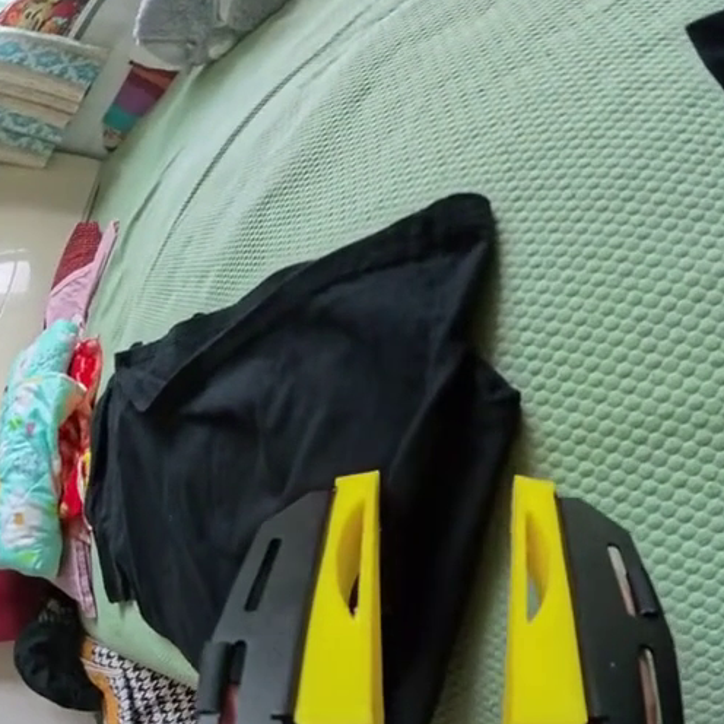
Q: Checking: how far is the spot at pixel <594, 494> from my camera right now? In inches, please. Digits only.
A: 6.0
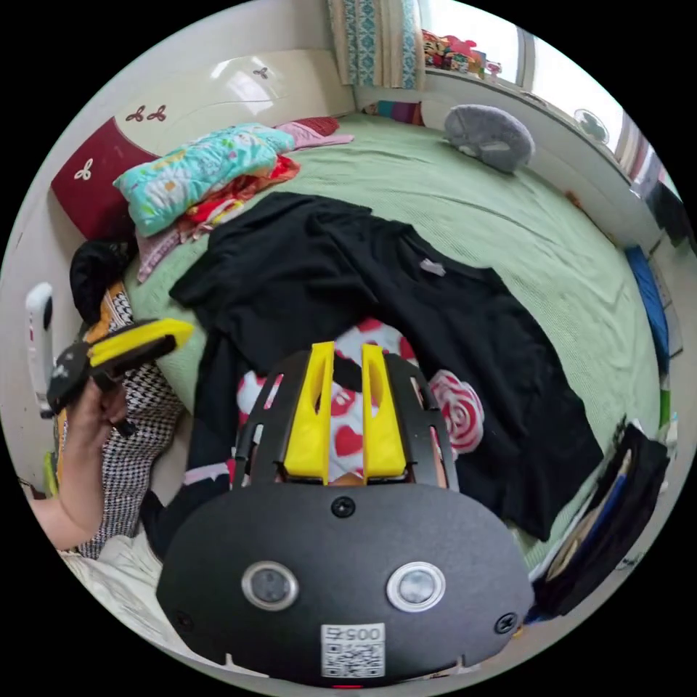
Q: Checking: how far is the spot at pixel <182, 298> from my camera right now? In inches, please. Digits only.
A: 12.2
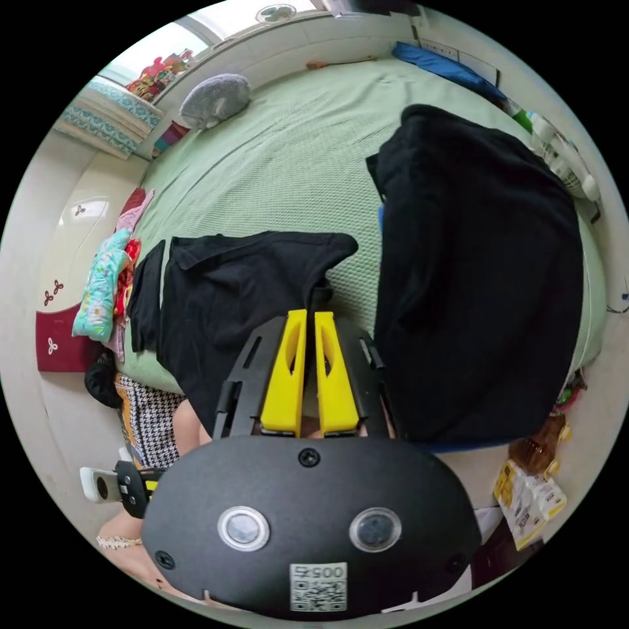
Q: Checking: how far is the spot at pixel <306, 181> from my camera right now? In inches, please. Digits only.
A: 11.6
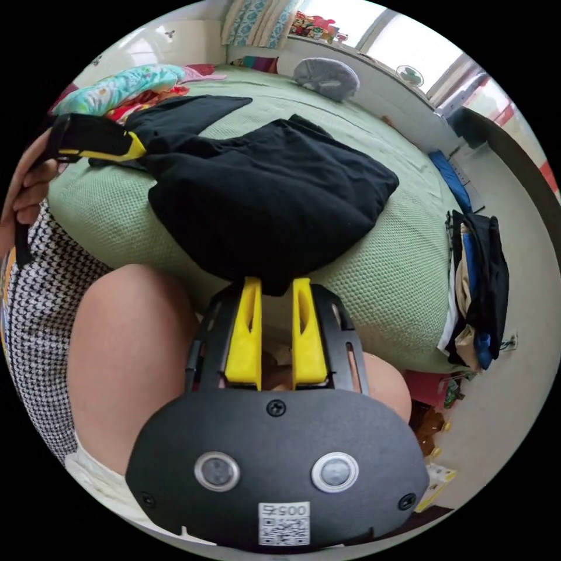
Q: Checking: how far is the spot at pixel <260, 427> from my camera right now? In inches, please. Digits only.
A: 1.5
